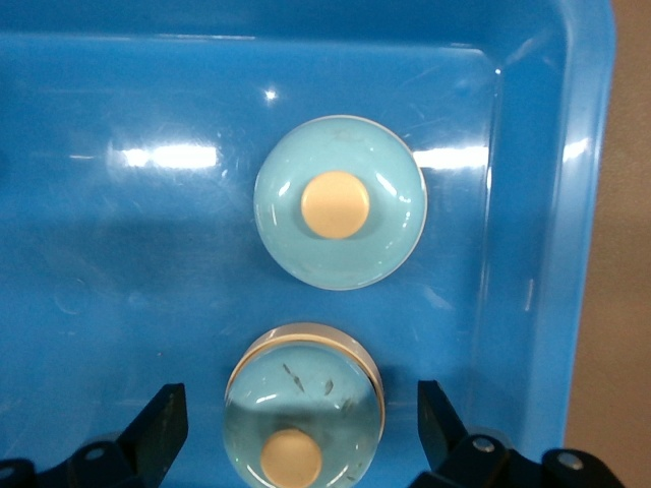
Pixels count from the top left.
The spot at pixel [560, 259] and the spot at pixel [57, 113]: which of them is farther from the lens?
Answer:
spot at pixel [57, 113]
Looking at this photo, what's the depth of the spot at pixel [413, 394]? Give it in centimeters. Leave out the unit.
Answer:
16.2
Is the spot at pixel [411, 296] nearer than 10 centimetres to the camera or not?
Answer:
No
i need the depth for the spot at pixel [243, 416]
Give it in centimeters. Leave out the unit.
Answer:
13.3
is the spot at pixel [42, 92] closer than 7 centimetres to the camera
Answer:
No
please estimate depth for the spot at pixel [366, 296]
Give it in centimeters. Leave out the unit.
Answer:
16.0
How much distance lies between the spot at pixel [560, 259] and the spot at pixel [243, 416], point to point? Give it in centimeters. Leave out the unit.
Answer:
11.6
